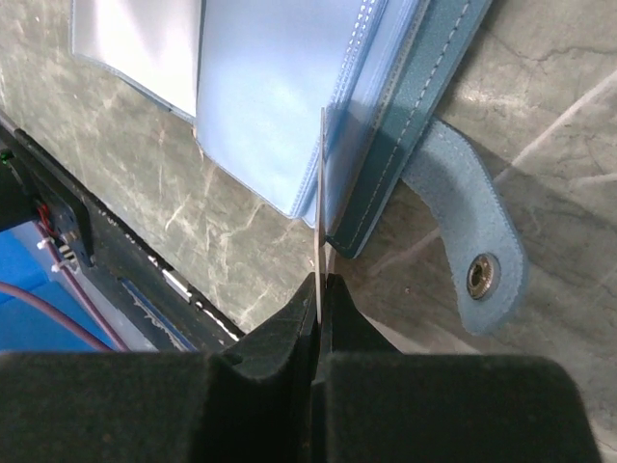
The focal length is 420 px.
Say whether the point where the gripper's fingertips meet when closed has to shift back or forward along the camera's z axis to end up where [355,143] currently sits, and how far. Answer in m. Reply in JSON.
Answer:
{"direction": "back", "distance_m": 0.029}

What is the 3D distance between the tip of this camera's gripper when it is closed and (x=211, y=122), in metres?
0.07

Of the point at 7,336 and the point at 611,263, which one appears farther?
the point at 7,336

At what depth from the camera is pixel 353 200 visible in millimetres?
133

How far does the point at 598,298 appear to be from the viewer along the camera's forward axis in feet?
0.32

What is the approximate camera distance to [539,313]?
11.1cm

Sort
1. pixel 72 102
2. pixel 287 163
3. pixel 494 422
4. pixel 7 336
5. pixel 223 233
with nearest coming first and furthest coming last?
pixel 494 422
pixel 287 163
pixel 223 233
pixel 72 102
pixel 7 336

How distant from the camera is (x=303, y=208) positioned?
0.493 ft

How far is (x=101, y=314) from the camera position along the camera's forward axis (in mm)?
470

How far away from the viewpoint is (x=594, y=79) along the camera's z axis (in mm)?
80

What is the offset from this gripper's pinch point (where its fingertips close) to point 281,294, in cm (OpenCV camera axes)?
(-1.9, 1.2, 5.2)

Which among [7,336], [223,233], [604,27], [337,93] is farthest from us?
[7,336]

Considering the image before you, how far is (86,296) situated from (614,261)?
0.50m

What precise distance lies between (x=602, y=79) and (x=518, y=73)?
0.66 inches

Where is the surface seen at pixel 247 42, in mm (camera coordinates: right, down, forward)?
(-19, -60, 133)

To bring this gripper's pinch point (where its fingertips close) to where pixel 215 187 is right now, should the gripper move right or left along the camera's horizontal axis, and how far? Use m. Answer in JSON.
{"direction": "left", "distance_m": 0.050}

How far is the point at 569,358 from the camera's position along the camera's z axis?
11.0 cm

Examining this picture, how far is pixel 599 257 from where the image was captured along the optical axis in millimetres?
94

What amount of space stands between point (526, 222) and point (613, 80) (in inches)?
1.48

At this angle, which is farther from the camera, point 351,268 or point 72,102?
point 72,102

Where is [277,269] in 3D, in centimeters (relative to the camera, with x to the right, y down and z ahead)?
(-1.4, 1.7, 19.4)

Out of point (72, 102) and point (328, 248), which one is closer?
point (328, 248)

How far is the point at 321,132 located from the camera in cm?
12.2

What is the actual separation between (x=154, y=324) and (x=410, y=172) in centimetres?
29.0

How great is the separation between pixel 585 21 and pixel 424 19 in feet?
0.11

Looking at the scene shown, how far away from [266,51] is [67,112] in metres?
0.21

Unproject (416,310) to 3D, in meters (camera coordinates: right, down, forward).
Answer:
(0.038, 0.027, 0.143)
